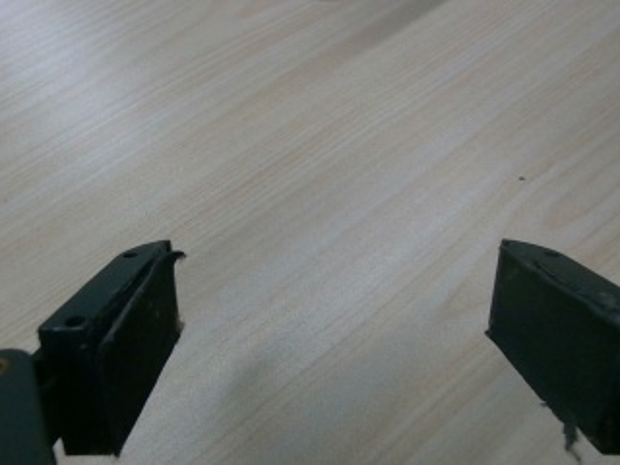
From where the picture was taken, the spot at pixel (301, 92) is about eighteen centimetres away.
From the lens, the spot at pixel (239, 64) is about twenty centimetres away.
From the viewpoint of this photo, the spot at pixel (586, 115) is sixteen centimetres away.
In the depth comparison of the spot at pixel (272, 37) and the spot at pixel (425, 101), the closer one is the spot at pixel (425, 101).
A straight line from the spot at pixel (425, 101) to the spot at pixel (239, 64) would be nine centimetres long.
The scene depth at the spot at pixel (361, 103) is eighteen centimetres.
As far as I can tell, the spot at pixel (454, 62) is eighteen centimetres from the camera.
